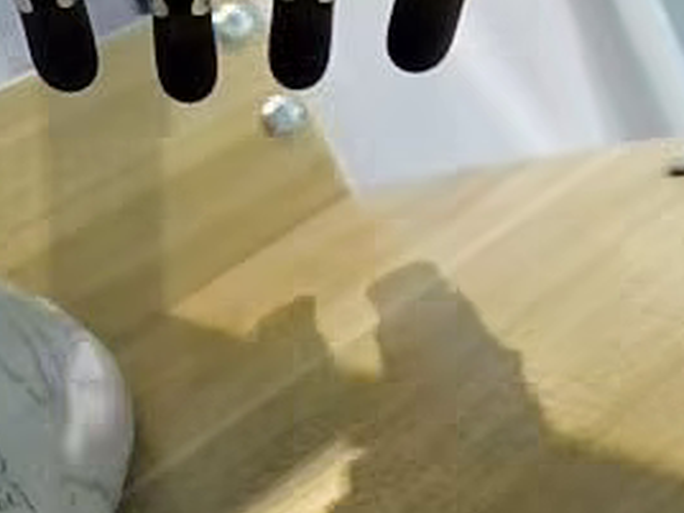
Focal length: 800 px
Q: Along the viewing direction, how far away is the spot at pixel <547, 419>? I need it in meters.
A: 0.117
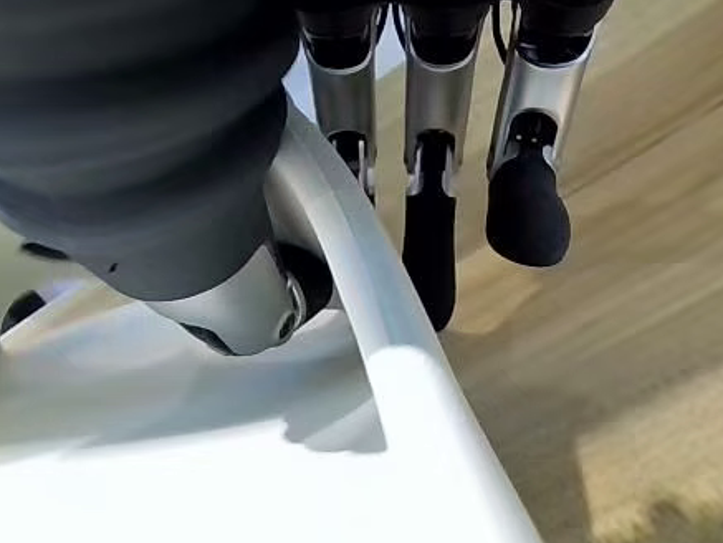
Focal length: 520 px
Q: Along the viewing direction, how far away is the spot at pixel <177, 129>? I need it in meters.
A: 0.061
